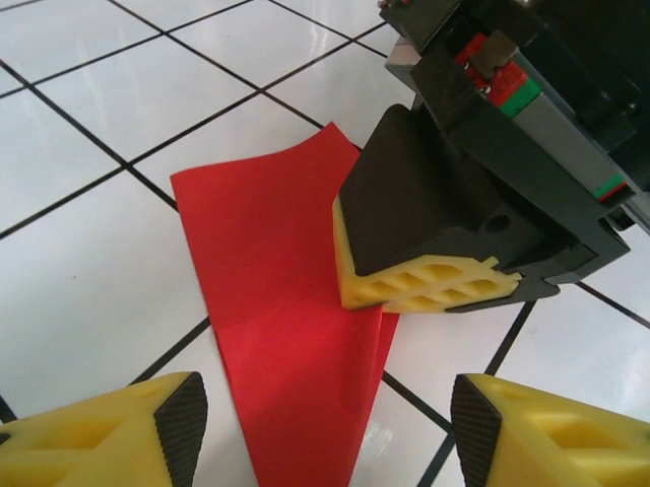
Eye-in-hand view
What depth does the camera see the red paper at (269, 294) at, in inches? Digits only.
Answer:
6.9
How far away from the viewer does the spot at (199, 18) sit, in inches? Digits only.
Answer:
12.3
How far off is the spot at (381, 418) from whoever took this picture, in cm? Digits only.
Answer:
14.8
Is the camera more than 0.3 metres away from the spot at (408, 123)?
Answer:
No
